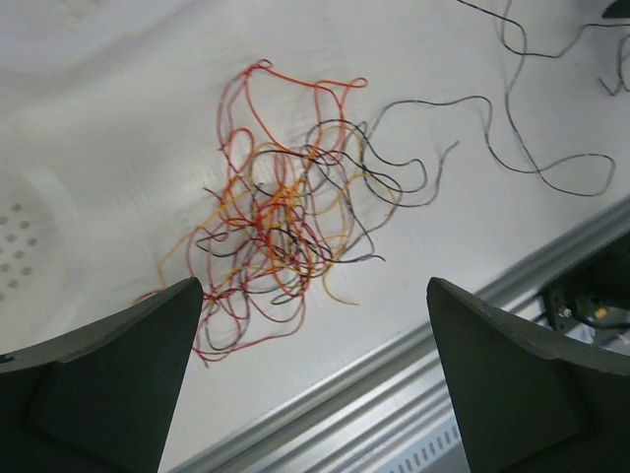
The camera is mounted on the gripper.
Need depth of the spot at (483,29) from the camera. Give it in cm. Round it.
About 37 cm from the camera.

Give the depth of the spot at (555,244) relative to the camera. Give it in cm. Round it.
46 cm, roughly.

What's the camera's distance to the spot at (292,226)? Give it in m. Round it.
0.33 m or so.

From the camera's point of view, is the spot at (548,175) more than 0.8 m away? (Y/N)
N

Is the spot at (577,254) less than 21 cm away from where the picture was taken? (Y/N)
N

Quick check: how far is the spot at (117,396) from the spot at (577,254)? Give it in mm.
Close to 532 mm.

